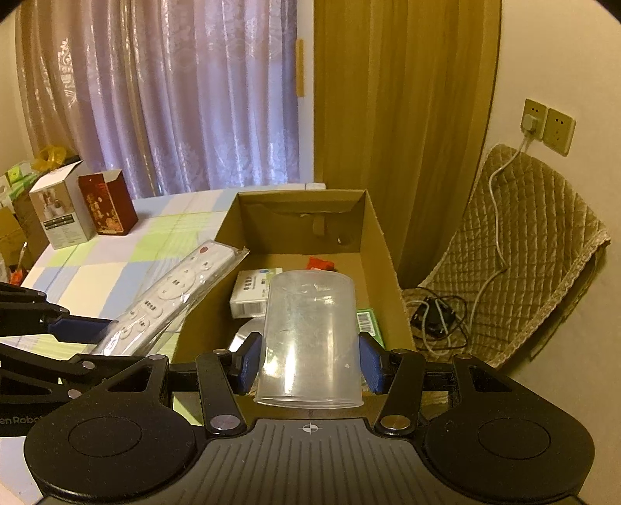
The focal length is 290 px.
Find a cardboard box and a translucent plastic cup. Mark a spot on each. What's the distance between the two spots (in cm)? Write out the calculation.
Cardboard box: at (283, 228), depth ≈ 49.1 cm
Translucent plastic cup: at (309, 353), depth ≈ 12.2 cm
Offset in the image plane ≈ 11.3 cm
Depth offset = 49.1 - 12.2 = 36.9 cm
Straight-line distance = √(offset in the image plane² + depth offset²) = √(11.3² + 36.9²) = 38.6 cm
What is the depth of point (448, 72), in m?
0.552
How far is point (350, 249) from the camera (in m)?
0.519
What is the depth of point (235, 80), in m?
1.201
